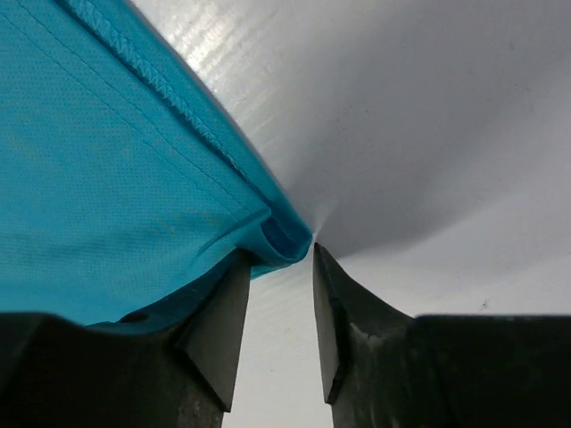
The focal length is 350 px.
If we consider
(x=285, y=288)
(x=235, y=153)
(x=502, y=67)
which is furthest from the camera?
(x=285, y=288)

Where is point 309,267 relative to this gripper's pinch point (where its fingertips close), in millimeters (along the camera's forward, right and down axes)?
(3, 12, 5)

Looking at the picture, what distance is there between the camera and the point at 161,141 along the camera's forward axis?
124 millimetres

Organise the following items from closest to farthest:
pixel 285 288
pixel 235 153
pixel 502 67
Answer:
pixel 502 67 → pixel 235 153 → pixel 285 288

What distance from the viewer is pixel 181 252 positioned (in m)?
0.153

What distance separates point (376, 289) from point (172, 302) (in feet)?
0.319

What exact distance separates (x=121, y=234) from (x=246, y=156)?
6.9 cm

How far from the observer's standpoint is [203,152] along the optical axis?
4.93 inches

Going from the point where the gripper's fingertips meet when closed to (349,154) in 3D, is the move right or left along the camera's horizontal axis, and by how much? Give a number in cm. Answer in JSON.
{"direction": "right", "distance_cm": 2.5}

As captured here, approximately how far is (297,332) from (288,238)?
2.42 inches

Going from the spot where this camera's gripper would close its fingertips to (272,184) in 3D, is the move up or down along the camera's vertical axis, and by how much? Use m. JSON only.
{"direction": "up", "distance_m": 0.029}

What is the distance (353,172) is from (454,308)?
8.3 cm

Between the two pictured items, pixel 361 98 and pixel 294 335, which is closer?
pixel 361 98

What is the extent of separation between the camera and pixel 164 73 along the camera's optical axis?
0.112m

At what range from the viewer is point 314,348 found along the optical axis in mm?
184

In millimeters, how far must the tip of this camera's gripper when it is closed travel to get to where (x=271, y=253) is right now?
7

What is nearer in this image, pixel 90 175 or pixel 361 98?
pixel 361 98

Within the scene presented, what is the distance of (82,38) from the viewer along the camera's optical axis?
0.355 feet

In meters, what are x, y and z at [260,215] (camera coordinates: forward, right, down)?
(0.136, -0.013, 0.001)

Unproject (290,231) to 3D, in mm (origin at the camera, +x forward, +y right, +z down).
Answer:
(142, -1, 8)

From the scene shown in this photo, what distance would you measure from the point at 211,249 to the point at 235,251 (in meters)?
0.016

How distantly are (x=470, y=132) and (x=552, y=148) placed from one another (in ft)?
0.090

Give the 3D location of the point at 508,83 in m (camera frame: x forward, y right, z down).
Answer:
(0.104, 0.065, -0.039)

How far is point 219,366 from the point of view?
0.092 metres

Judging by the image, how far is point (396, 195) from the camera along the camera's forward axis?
0.129 metres

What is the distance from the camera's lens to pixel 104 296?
0.575ft
